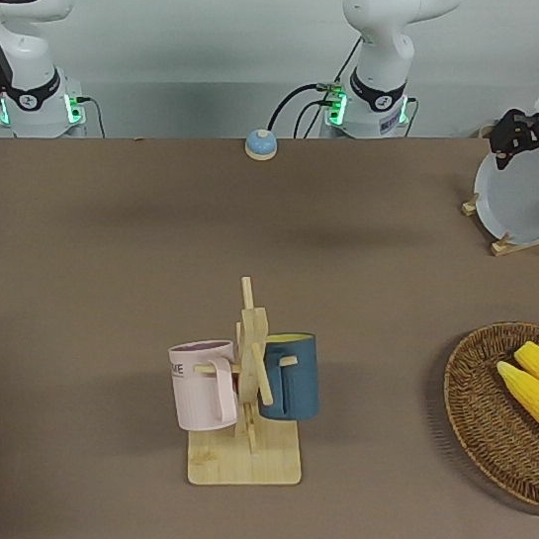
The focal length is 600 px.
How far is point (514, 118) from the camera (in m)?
0.740
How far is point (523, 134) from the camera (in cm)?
77.1
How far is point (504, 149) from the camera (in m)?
0.789
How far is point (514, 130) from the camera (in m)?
0.738
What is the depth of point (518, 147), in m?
0.773
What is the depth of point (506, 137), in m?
0.756
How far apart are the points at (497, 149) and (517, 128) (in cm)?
4.8
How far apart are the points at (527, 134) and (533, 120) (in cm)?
3.9
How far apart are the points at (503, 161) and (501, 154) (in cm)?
1.7
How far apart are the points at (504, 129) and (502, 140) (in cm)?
1.5
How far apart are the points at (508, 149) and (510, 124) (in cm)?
4.8
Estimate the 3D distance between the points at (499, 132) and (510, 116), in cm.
2.7
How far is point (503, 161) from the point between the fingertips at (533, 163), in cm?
5.2
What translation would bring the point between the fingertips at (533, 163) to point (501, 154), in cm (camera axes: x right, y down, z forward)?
-5.8, -0.8, -3.0
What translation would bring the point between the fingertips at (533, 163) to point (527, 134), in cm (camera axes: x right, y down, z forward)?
-3.5, -3.1, -5.2
